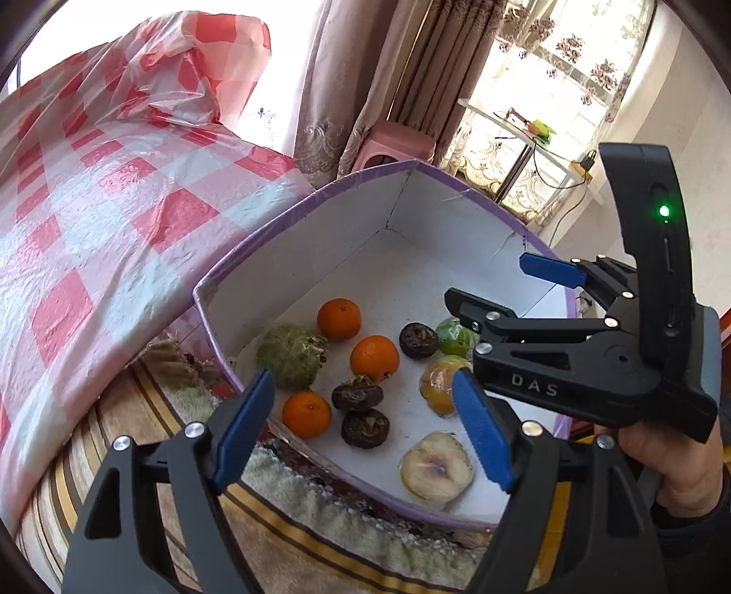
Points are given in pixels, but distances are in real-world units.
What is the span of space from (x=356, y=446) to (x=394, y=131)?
3.773ft

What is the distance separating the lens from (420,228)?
371 millimetres

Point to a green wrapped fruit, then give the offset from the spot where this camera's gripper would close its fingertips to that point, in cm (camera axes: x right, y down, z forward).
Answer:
(290,354), offset (-5.7, 0.7, 8.2)

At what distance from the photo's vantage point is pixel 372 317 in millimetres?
299

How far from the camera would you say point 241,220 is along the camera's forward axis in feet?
0.594

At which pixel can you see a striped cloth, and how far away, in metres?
(319,538), 0.092 metres

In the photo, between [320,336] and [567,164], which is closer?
[320,336]

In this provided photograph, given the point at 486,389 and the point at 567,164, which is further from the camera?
the point at 567,164

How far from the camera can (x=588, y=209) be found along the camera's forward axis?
34.99 inches

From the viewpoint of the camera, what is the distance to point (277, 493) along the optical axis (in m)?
0.105

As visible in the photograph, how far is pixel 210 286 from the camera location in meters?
0.142

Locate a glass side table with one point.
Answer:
(527, 139)

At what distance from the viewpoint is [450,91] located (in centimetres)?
103.4

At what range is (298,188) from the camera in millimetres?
216

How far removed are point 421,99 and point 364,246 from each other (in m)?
1.251

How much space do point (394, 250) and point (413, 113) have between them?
4.102ft

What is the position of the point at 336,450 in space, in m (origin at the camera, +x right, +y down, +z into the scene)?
(-0.023, 0.123, 0.209)

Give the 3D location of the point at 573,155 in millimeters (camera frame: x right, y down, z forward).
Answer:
(1323, -922, 1232)

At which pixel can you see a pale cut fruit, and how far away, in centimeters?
[436, 466], 19.3 centimeters

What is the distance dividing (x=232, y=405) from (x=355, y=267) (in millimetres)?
266

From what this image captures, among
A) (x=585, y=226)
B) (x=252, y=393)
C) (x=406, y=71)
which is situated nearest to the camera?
(x=252, y=393)
